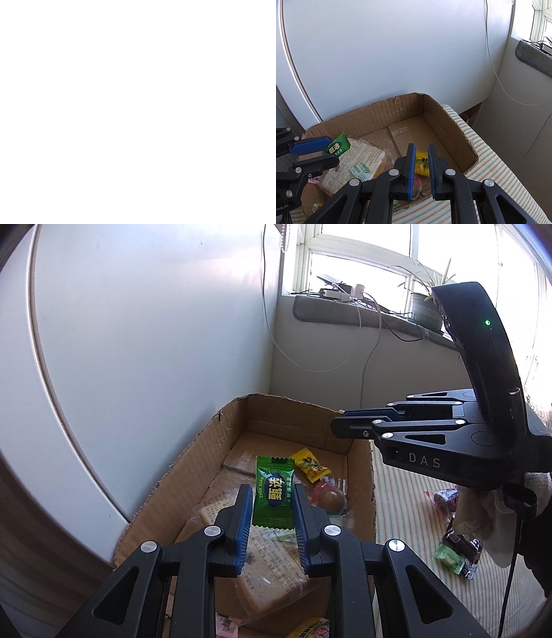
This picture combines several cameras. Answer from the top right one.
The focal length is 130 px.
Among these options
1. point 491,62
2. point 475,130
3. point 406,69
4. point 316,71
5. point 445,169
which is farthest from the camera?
point 475,130

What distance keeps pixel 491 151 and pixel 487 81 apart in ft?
1.100

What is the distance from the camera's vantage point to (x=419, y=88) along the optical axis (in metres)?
0.285

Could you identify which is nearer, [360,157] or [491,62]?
[360,157]

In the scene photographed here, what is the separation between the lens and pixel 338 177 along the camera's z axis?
14.1 cm

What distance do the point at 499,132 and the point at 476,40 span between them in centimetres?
45.9

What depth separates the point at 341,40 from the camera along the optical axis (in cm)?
14.2

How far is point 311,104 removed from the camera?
16.6cm

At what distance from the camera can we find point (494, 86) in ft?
1.584

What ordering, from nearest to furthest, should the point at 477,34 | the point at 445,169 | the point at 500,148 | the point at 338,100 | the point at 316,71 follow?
the point at 445,169 → the point at 316,71 → the point at 338,100 → the point at 477,34 → the point at 500,148

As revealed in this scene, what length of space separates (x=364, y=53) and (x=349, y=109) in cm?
10.7

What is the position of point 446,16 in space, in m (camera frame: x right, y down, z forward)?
(0.062, -0.192, 0.194)

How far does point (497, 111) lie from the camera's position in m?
0.503

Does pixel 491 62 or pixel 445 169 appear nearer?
pixel 445 169

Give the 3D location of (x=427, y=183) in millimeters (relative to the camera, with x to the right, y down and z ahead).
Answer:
(19, 109, 173)

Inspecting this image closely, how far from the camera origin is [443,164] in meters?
0.088

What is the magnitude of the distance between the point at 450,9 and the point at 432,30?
0.067m

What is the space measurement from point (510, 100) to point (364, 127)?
21.26 inches

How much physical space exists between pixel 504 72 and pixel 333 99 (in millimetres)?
573

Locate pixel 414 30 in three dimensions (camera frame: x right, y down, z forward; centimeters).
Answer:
(-0.2, -14.2, 19.0)

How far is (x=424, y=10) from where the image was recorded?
0.170m

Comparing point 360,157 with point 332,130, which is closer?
point 360,157

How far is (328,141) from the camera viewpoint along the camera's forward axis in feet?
0.404
